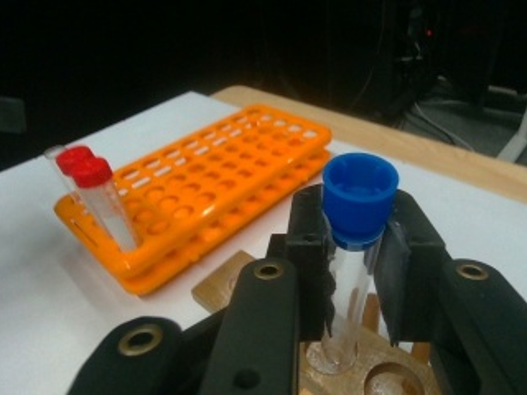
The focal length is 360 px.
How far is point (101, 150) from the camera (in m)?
0.471
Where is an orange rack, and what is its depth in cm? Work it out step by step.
Position in the image: (200, 186)
Edge pixels: (90, 252), (330, 134)
Size in the image = sqrt((330 - 90)^2 + (252 - 134)^2) = 267 px
Physical size: about 23.6 cm
Distance = focal length * physical size / size in the image = 360 * 23.6 / 267 = 31.8 cm
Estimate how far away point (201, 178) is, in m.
0.322
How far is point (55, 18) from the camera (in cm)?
89.7
